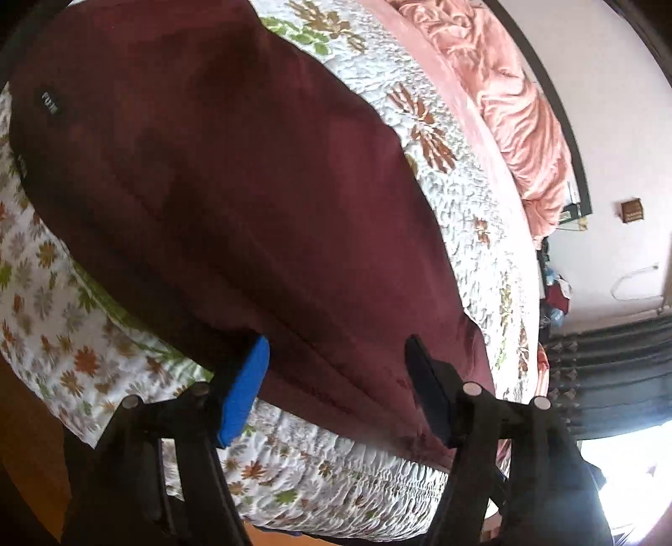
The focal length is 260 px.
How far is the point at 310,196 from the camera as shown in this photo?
145 millimetres

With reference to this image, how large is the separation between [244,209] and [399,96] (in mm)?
305

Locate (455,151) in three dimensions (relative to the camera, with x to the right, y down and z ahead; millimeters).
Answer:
(209, -224, 390)

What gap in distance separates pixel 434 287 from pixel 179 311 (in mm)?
201

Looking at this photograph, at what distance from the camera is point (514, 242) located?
2.161 ft

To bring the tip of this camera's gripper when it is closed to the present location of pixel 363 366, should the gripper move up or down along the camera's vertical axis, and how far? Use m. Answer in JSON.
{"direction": "down", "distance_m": 0.022}

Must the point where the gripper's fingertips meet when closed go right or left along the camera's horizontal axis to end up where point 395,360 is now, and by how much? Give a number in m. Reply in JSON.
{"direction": "right", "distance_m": 0.042}

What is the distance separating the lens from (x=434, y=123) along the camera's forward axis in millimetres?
354

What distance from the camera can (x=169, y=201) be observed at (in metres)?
0.095

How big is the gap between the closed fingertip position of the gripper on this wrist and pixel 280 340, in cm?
3.0

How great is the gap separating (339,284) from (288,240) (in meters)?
0.041

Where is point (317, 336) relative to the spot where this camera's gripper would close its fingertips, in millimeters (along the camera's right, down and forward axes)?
(-11, -3, 8)

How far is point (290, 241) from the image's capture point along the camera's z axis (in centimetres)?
13.4

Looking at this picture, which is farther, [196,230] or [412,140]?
[412,140]

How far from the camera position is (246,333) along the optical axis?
115mm

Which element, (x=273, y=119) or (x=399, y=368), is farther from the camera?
(x=399, y=368)

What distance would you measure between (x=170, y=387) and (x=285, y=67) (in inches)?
8.40

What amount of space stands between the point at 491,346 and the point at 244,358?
0.416 m

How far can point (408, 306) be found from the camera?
7.61 inches

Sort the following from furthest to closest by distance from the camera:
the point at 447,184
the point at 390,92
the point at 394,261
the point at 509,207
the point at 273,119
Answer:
the point at 509,207 > the point at 447,184 > the point at 390,92 > the point at 394,261 > the point at 273,119

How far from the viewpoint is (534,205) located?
1.137m

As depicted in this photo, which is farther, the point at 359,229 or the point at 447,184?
the point at 447,184

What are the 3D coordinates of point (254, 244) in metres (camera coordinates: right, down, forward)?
(-0.041, -0.016, 0.120)

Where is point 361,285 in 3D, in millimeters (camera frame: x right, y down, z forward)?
(15, 5, 164)

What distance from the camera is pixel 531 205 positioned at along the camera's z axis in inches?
45.19

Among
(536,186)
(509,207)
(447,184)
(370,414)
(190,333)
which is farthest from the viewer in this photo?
(536,186)

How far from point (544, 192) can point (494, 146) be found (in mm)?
539
